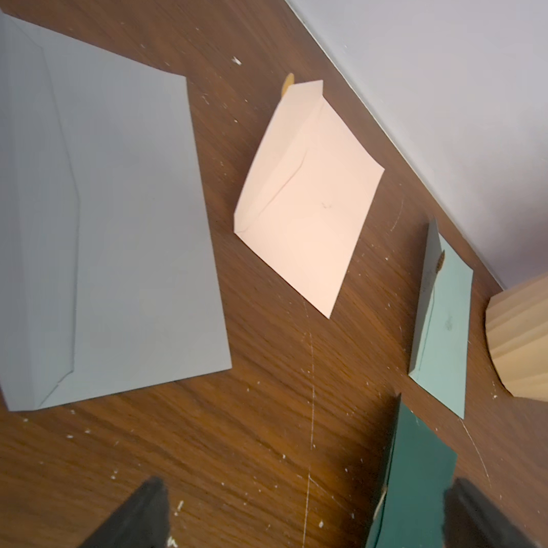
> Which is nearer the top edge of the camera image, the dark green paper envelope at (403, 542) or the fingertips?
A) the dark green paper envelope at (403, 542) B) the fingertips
B
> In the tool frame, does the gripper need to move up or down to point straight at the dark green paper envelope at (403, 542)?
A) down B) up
A
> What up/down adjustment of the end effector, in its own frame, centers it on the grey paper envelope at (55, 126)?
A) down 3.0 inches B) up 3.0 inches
B
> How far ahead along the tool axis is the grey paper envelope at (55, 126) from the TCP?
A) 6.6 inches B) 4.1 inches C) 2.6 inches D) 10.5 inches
A
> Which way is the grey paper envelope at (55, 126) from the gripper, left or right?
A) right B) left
B
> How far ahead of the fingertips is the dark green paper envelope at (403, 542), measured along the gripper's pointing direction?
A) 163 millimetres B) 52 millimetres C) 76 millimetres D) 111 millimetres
D
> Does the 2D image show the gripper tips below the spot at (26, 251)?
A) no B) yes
B
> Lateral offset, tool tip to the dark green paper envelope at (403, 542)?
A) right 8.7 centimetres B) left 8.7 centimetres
A
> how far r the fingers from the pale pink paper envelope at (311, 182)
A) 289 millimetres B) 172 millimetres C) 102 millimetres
A
